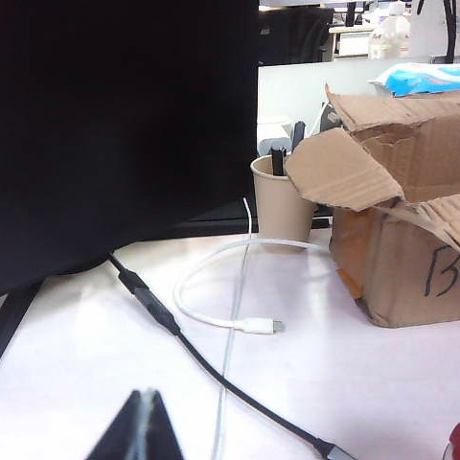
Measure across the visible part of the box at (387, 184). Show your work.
True size ≈ 20.1 cm
Endpoints: (387, 98), (387, 326)
Apparent size = 326 - 98 = 228 px
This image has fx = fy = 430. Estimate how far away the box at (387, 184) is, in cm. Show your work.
Distance from the camera = focal length * true size / apparent size = 430 * 20.1 / 228 = 37.9 cm
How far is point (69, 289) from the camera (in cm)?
44.2
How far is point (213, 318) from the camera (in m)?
0.38
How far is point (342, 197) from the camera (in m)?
0.30
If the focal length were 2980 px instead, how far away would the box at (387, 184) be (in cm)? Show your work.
Distance from the camera = focal length * true size / apparent size = 2980 * 20.1 / 228 = 262.7 cm
